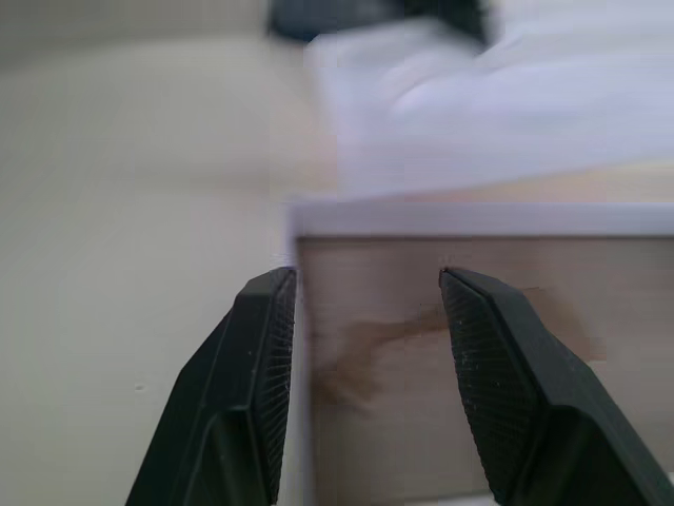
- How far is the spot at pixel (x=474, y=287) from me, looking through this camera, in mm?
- 80 millimeters
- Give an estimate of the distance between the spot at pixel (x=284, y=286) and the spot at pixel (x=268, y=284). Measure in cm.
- 0.4 centimeters
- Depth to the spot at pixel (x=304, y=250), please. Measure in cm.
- 15.7 centimeters
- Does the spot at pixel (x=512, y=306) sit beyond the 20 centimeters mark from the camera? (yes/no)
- No
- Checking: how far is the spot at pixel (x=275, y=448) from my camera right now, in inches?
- 2.7 inches
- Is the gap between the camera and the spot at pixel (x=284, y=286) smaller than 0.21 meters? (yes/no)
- Yes
